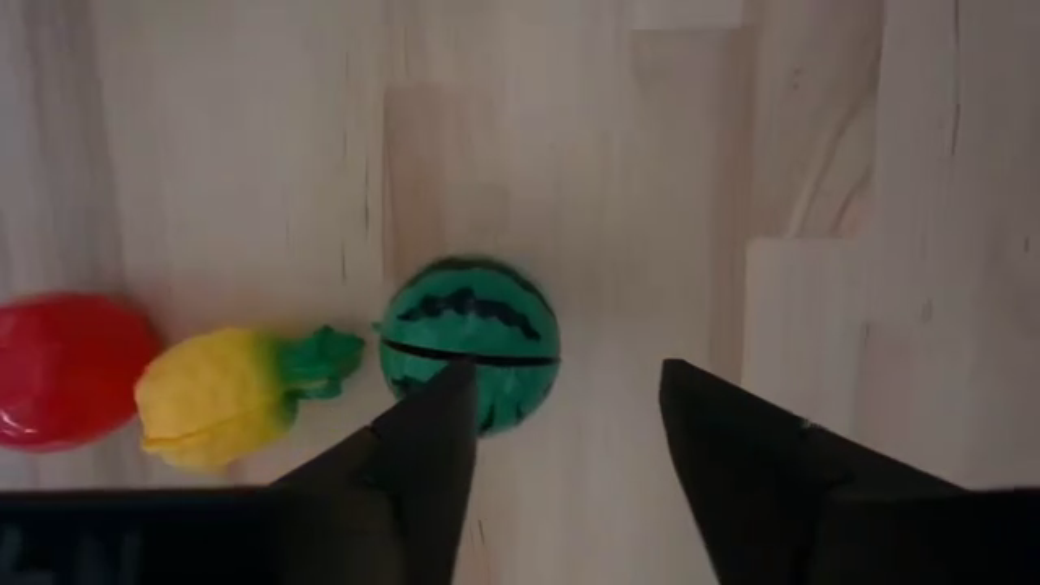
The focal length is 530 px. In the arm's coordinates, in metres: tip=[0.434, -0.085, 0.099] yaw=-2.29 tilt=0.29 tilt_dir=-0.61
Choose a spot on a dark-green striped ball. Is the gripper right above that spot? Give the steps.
Dark-green striped ball: pixel (470, 343)
Spot straight below the gripper: (563, 347)
Offset right in the picture ≈ -0.025 m
Offset up in the picture ≈ 0.005 m
Picture right, in the arm's axes = (cos(yaw), sin(yaw)) = (cos(-2.29), sin(-2.29)) = (-0.659, -0.752)
Picture up, in the arm's axes = (-sin(yaw), cos(yaw)) = (0.752, -0.659)
Move = offset right × picture right + offset up × picture up = -0.025 × (-0.659, -0.752) + 0.005 × (0.752, -0.659) = (0.020, 0.016) m
New position = tip + move = (0.434, -0.085) + (0.020, 0.016) = (0.454, -0.069) m
Distance to move = √(0.020² + 0.016²) = 0.026 m
Lined up (within 0.02 m)? 0.026 ≥ 0.02, so no
